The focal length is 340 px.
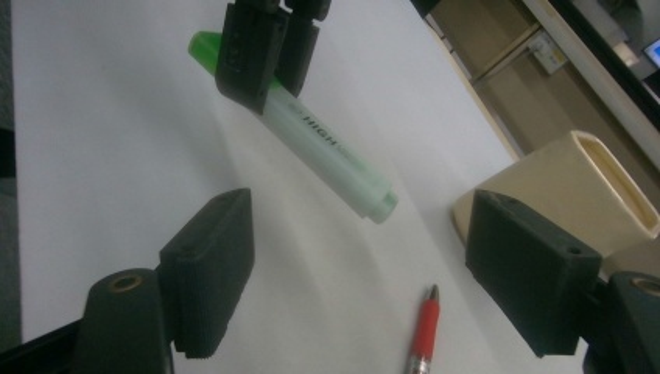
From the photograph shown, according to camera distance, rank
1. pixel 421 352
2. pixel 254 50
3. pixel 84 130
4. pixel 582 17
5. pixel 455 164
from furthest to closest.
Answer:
pixel 582 17 → pixel 455 164 → pixel 421 352 → pixel 84 130 → pixel 254 50

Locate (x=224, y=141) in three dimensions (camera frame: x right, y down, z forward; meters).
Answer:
(-0.063, -0.027, 0.203)

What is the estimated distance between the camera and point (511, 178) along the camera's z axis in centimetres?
24.9

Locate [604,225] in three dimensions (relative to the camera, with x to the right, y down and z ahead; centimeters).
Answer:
(17.2, 2.4, 21.0)

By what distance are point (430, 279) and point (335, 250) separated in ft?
0.269

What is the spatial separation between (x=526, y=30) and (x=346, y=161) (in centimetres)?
157.6

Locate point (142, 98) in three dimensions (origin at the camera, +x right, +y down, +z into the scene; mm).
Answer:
(-103, -48, 185)

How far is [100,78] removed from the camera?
0.580 feet

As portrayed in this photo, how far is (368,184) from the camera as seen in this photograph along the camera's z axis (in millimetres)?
150

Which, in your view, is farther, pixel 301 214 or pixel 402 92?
pixel 402 92

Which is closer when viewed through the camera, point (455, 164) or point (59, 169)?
point (59, 169)

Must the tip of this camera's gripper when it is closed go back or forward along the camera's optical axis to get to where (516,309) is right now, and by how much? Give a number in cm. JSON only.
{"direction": "back", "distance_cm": 3.2}

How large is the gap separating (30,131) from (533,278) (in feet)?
0.635

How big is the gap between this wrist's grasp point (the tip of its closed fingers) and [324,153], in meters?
0.047

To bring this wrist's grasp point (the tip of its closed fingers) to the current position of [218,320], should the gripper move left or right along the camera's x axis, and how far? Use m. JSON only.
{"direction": "left", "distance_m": 0.033}

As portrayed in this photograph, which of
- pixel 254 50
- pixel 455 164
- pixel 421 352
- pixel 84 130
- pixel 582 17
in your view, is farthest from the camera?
pixel 582 17

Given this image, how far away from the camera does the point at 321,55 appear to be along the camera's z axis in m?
0.316

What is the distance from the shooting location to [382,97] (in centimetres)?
34.1

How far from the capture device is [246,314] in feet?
0.520

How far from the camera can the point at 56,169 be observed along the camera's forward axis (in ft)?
0.474

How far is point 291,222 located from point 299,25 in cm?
10.6

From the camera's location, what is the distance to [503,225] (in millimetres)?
84

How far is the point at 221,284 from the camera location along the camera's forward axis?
0.074m

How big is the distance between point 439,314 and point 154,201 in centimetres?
19.1

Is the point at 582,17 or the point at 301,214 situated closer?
the point at 301,214

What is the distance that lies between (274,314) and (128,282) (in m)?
0.112

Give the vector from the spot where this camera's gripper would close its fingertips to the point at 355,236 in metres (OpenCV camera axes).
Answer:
(0.008, 0.026, 0.111)
